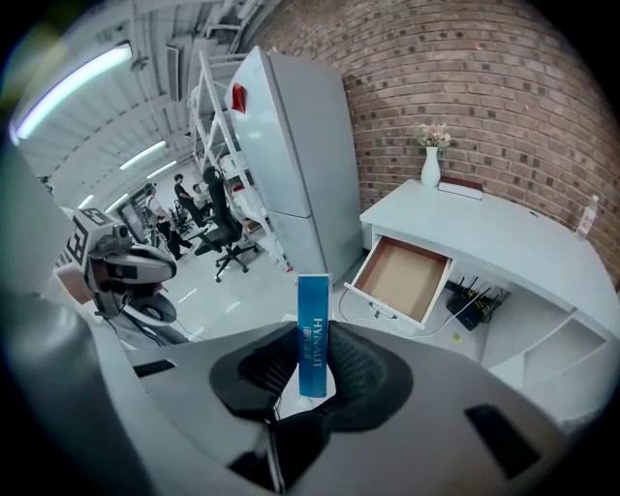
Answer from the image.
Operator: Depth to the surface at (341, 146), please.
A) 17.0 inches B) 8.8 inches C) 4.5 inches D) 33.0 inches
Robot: D
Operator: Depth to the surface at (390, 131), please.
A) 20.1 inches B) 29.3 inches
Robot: B
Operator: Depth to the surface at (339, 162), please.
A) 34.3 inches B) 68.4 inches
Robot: A
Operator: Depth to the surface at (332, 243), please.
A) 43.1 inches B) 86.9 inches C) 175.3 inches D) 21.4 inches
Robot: A
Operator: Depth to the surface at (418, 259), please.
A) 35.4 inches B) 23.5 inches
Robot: B
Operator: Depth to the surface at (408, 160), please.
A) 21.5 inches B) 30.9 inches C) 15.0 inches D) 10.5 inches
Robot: B
